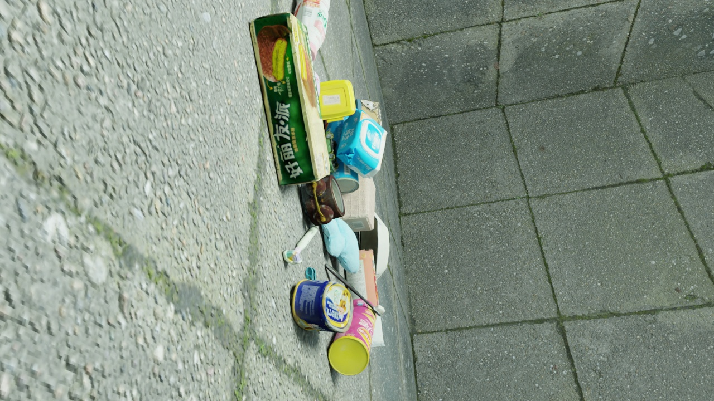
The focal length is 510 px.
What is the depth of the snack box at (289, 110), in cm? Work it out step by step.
Edges: (274, 14), (305, 183)
Physical size across the view ≈ 26.0 cm
Size in pixels = √((305 − 274)² + (183 − 14)²) = 172 px
Depth = focal length × physical size / size in pixels = 510 × 26.0 / 172 = 77.1 cm
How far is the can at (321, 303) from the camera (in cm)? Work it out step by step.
Edges: (290, 306), (352, 306)
Physical size across the view ≈ 9.3 cm
Size in pixels = 352 − 290 = 62 px
Depth = focal length × physical size / size in pixels = 510 × 9.3 / 62 = 76.5 cm
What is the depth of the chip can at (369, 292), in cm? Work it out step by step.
Edges: (359, 250), (373, 346)
Physical size across the view ≈ 21.7 cm
Size in pixels = √((373 − 359)² + (346 − 250)²) = 97 px
Depth = focal length × physical size / size in pixels = 510 × 21.7 / 97 = 114.1 cm
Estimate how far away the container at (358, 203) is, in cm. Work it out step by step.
Edges: (360, 175), (358, 231)
Physical size across the view ≈ 12.7 cm
Size in pixels = √((360 − 358)² + (231 − 175)²) = 56 px
Depth = focal length × physical size / size in pixels = 510 × 12.7 / 56 = 115.7 cm
